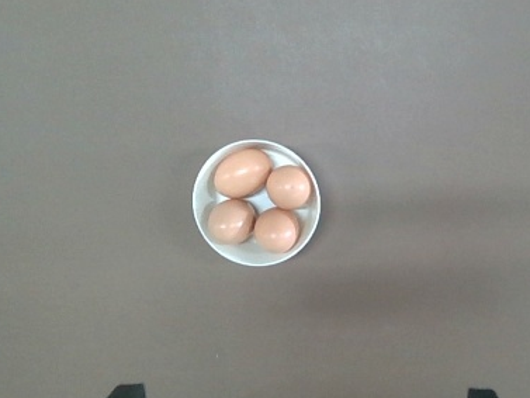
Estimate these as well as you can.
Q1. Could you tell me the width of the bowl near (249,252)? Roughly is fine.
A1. 121 mm.

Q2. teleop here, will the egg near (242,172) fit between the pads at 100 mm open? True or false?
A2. True.

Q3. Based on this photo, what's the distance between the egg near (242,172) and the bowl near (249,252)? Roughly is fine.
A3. 77 mm.

